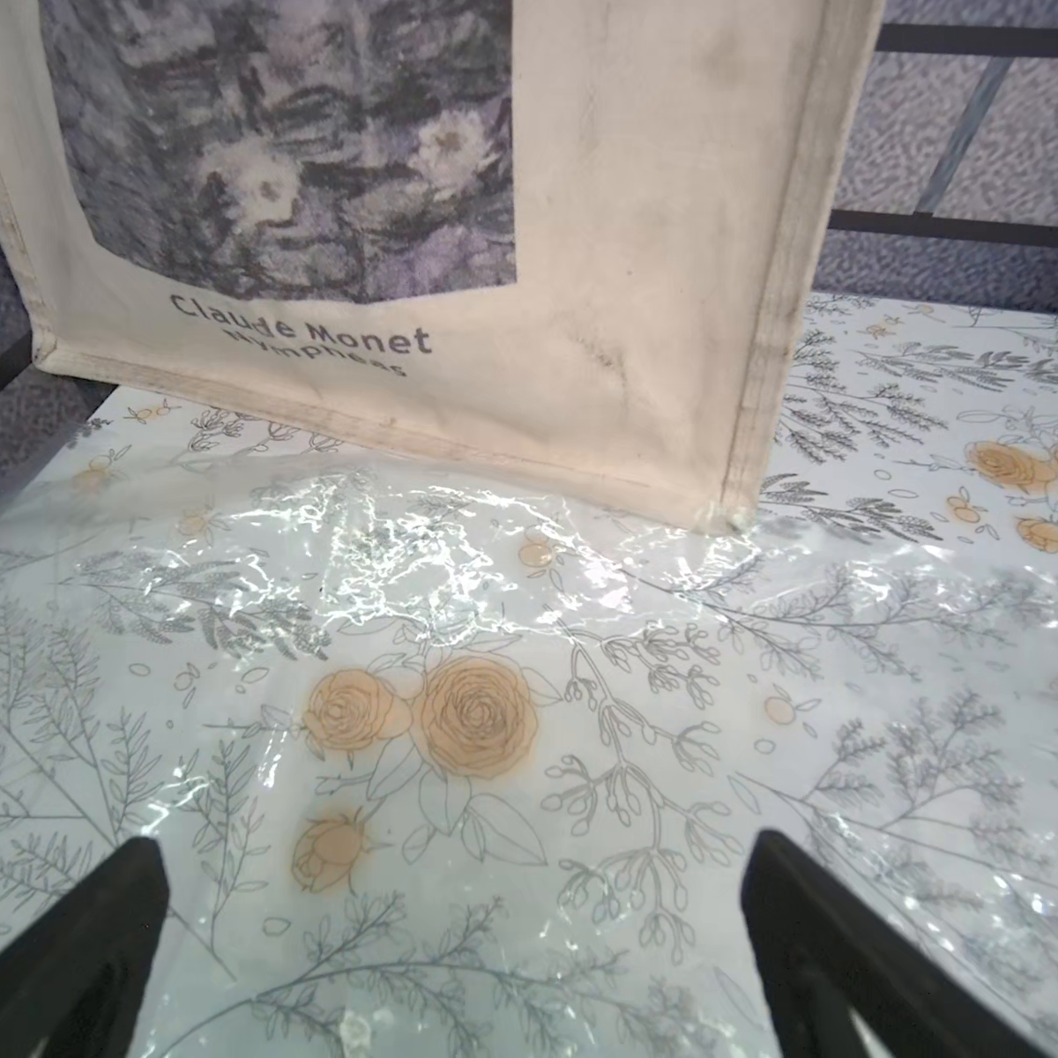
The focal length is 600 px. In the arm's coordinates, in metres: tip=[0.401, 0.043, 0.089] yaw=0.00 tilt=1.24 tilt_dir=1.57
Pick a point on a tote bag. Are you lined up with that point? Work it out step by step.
Tote bag: at (599, 276)
Going straight down, the gripper lands at: (449, 960)
Offset right in the picture: about 0.050 m
Offset up in the picture: about 0.159 m
Picture right, in the arm's axes = (cos(yaw), sin(yaw)) = (cos(0.00), sin(0.00)) = (1.000, 0.000)
Picture up, in the arm's axes = (-sin(yaw), cos(yaw)) = (0.000, 1.000)
Move = offset right * picture right + offset up * picture up = 0.050 * (1.000, 0.000) + 0.159 * (0.000, 1.000) = (0.050, 0.159) m
Target = tip + move = (0.401, 0.043) + (0.050, 0.159) = (0.451, 0.202) m
Distance to move = sqrt(0.050^2 + 0.159^2) = 0.167 m
Lined up (within 0.02 m)? 0.167 >= 0.02, so no
